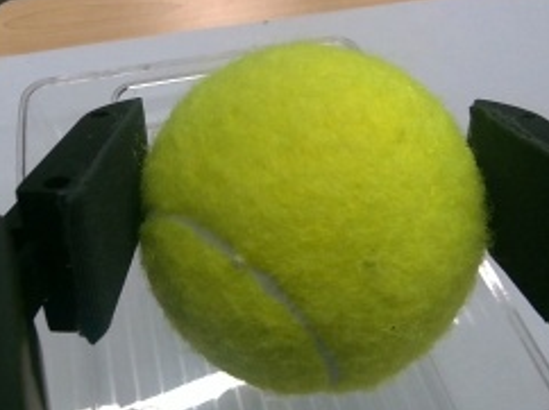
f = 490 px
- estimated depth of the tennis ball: 8.1 centimeters
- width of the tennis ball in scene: 6.6 centimeters
